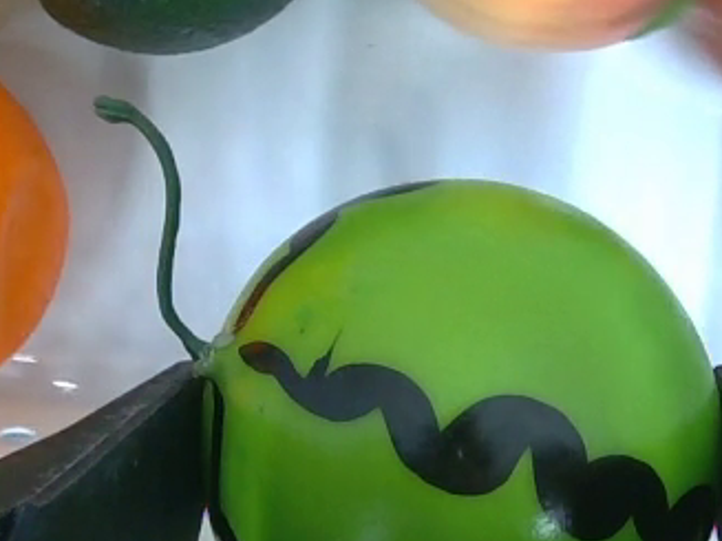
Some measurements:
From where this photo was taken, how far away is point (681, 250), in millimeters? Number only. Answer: 232
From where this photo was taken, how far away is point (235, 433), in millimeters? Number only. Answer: 119
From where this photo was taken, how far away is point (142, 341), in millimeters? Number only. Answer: 236
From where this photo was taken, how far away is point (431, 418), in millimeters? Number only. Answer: 103
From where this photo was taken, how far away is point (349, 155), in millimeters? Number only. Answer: 225
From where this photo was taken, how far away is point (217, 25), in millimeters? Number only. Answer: 172
